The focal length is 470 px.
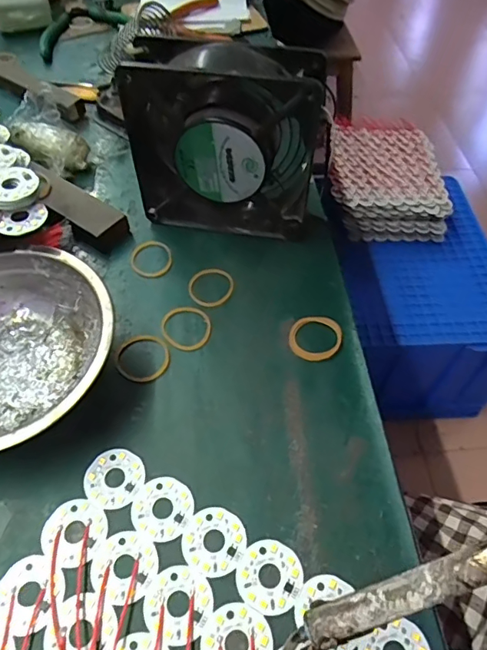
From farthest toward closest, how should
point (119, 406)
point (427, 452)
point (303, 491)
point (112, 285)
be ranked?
point (427, 452) > point (112, 285) > point (119, 406) > point (303, 491)

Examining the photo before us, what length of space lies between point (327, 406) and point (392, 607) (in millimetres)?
119

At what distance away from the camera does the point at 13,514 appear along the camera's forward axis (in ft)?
0.78

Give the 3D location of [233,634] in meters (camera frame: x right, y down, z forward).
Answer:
(-0.004, 0.138, 0.210)

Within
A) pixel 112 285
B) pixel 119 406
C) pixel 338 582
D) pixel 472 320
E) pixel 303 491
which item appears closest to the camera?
pixel 338 582

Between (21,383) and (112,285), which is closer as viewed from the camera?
(21,383)

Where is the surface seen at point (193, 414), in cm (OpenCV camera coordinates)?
(-2.8, 5.1, 27.0)

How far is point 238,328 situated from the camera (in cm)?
30.9

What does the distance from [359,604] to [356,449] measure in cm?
9.4

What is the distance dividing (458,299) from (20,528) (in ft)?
3.00

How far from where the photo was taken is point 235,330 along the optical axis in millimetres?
307

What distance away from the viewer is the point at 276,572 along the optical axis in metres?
0.22

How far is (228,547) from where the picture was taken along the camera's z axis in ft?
0.76

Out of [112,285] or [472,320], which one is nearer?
[112,285]

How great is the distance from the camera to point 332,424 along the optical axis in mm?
271

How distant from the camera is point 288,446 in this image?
0.26m

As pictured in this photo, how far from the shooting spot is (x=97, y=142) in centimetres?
42.9

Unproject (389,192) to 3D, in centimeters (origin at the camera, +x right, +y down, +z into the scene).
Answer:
(29.7, -26.8, 95.6)

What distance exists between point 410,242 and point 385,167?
0.17m

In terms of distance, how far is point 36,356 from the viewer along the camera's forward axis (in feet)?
0.94

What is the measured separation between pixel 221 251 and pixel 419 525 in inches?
10.02

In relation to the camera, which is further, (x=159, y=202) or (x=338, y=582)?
(x=159, y=202)
